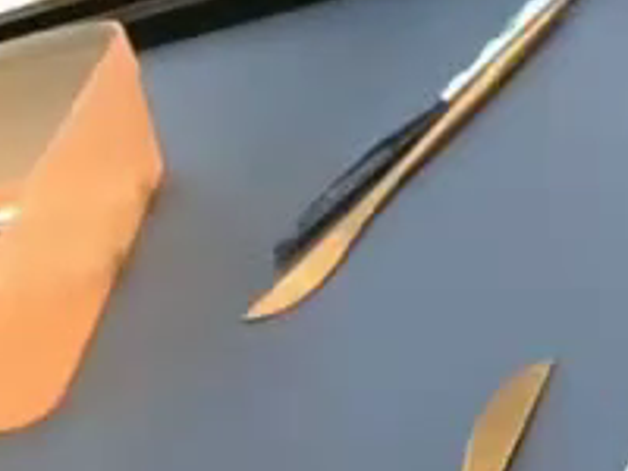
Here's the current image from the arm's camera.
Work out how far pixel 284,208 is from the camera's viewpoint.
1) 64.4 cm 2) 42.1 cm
2
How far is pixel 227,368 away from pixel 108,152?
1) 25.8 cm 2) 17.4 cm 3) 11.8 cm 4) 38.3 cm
3
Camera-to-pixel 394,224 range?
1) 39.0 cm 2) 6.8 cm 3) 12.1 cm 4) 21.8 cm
1
